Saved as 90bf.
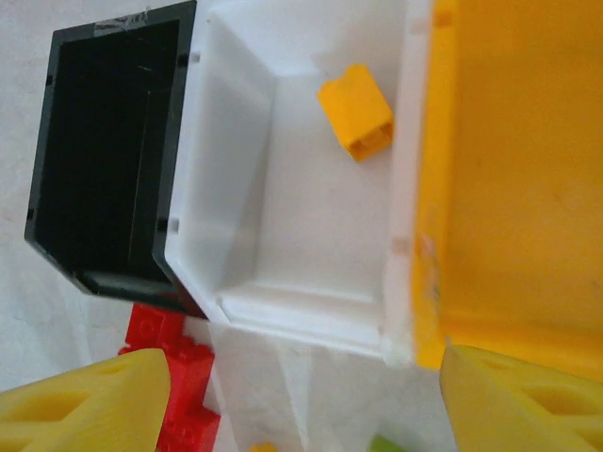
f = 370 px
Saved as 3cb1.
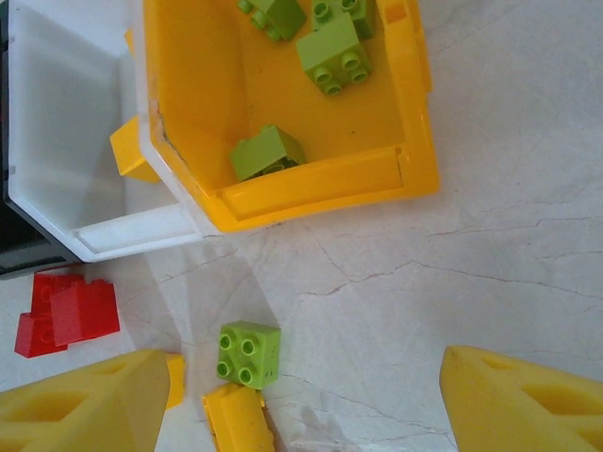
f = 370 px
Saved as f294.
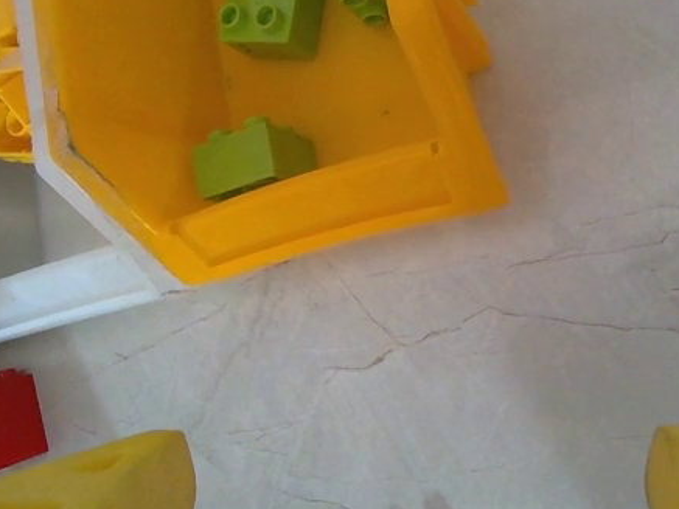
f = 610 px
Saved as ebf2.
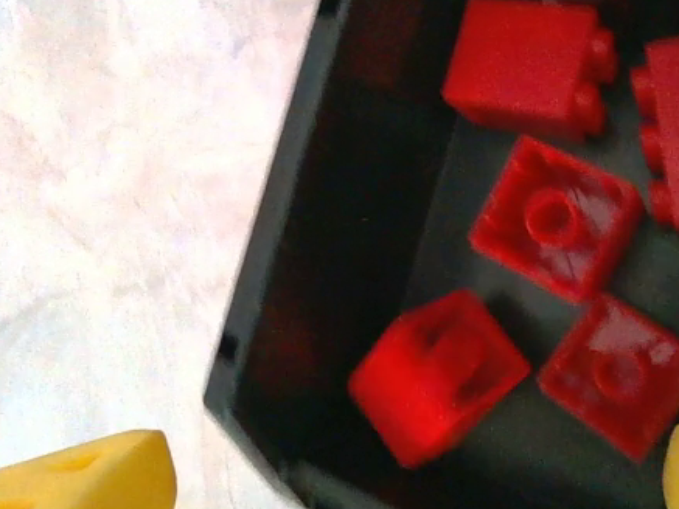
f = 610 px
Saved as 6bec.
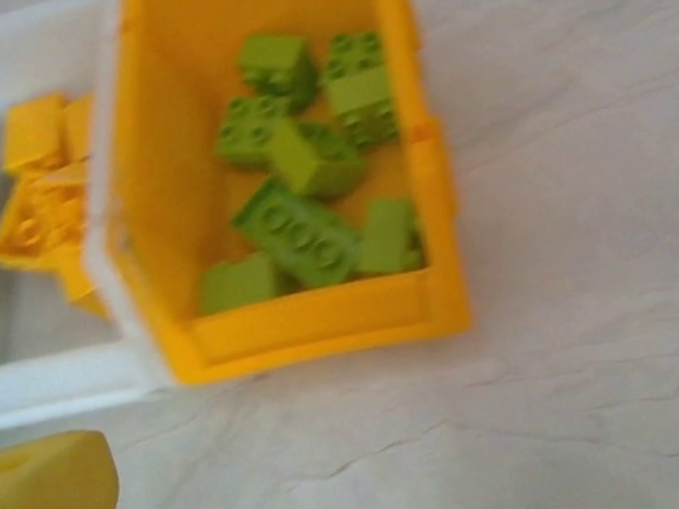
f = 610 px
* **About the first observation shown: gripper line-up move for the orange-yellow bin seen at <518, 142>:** right 115 mm, up 27 mm
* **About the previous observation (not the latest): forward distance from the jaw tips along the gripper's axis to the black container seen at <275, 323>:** 63 mm
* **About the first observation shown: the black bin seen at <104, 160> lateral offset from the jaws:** left 148 mm
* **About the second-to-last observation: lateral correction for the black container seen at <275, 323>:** left
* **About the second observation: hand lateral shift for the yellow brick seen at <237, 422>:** left 35 mm
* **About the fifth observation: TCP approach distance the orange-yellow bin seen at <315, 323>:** 124 mm
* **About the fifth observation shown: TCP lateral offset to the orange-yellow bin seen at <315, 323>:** left 37 mm
